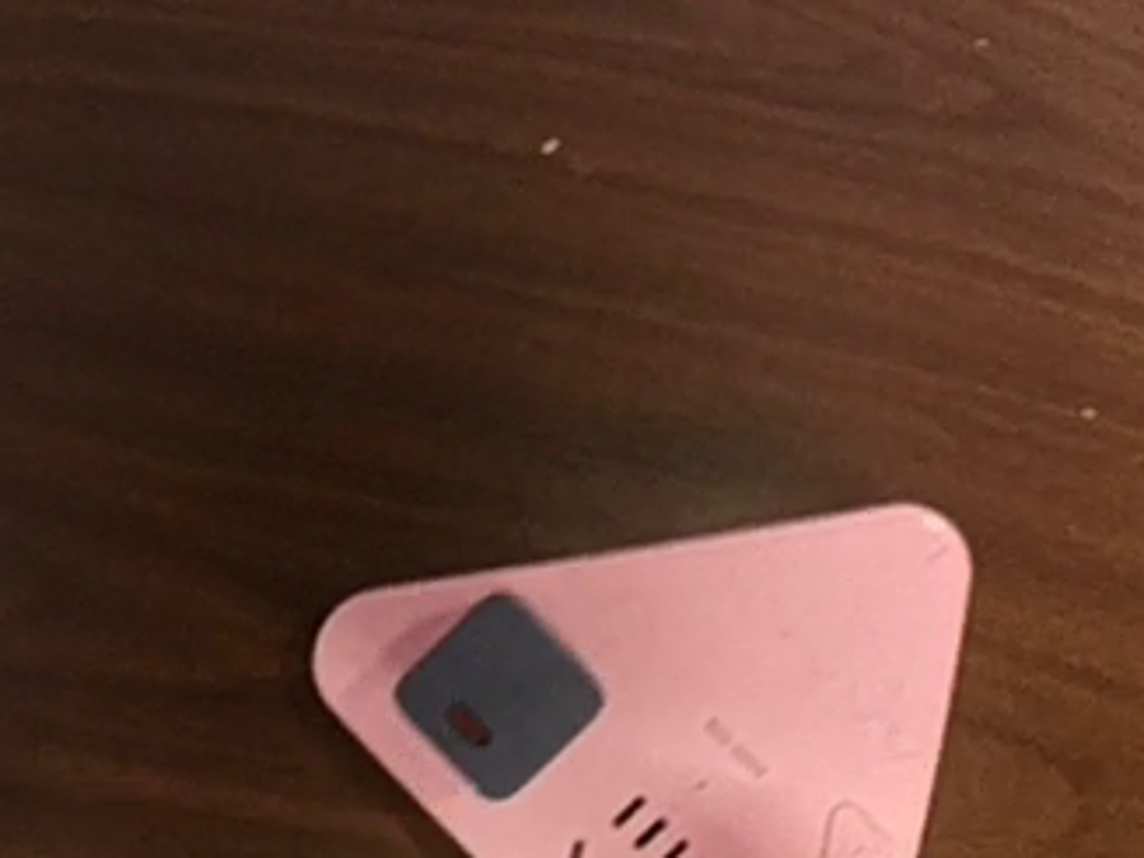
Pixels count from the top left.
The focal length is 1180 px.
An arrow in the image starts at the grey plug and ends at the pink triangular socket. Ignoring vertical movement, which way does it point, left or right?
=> right
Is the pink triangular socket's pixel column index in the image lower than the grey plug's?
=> no
